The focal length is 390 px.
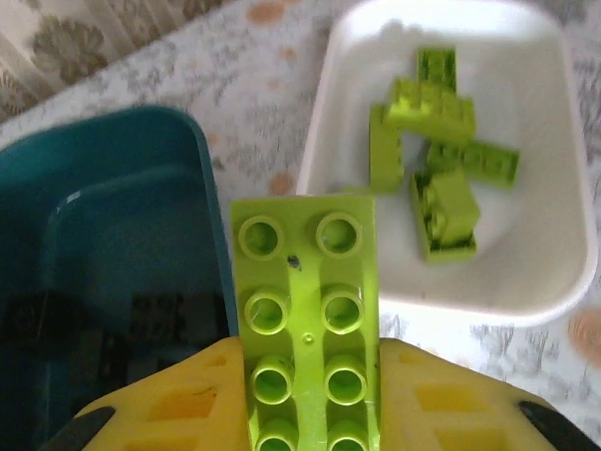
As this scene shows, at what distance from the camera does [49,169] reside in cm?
29.0

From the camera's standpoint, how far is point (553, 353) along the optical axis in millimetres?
237

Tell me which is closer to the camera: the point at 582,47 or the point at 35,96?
the point at 582,47

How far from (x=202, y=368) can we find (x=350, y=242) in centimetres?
3.9

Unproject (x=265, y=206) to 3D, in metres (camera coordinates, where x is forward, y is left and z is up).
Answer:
(0.083, 0.007, 0.004)

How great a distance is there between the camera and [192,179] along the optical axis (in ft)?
1.037

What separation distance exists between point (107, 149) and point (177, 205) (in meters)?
0.066

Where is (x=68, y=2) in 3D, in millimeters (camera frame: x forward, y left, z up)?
(346, 208, 200)

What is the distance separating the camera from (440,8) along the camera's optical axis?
0.972 feet

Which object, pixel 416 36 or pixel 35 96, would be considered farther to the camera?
pixel 35 96

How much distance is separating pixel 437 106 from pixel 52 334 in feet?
0.955

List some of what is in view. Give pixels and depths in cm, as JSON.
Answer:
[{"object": "green brick", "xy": [307, 320], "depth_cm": 8.4}, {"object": "white bin", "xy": [529, 91], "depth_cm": 28.9}, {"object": "teal bin", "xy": [107, 190], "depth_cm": 31.9}]

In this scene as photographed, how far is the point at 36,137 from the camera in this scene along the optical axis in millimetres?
272

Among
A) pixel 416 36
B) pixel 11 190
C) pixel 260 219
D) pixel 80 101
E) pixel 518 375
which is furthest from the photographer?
pixel 80 101

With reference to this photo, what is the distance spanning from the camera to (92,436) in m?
0.058

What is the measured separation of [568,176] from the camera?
224 mm

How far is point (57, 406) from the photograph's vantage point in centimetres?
25.3

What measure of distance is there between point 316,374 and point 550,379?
0.714ft
